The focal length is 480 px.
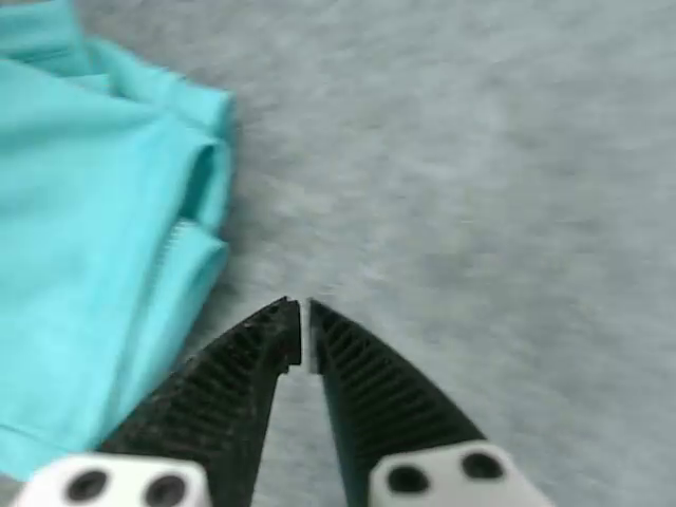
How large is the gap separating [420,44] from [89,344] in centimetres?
19.1

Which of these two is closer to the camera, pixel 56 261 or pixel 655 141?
pixel 56 261

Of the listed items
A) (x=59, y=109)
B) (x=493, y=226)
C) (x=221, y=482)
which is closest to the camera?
(x=221, y=482)

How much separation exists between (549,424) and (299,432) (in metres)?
0.130

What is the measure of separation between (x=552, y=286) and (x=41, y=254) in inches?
9.15

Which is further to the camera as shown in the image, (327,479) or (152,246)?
(327,479)

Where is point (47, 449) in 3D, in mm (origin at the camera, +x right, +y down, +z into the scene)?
(-119, 84, 199)

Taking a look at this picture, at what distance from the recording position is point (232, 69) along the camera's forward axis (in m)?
0.202

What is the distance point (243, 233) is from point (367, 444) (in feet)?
0.459

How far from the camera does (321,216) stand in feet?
0.708

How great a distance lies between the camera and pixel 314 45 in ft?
0.678

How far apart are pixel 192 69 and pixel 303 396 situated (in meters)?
0.152

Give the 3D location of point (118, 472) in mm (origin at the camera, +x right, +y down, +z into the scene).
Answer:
(-32, 34, 73)

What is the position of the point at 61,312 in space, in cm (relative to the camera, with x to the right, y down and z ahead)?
(-11.1, 2.7, 19.7)

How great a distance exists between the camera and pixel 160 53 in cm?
19.6

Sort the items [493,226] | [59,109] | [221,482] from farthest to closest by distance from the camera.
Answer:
[493,226], [59,109], [221,482]

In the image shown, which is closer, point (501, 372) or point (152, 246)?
point (152, 246)

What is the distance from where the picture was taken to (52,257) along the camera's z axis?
0.195m

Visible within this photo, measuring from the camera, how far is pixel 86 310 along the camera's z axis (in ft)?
0.644

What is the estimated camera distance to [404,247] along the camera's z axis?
22.4 centimetres

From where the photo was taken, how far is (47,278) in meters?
0.196

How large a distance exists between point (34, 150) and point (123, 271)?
0.059 meters

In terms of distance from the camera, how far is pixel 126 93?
7.70 inches
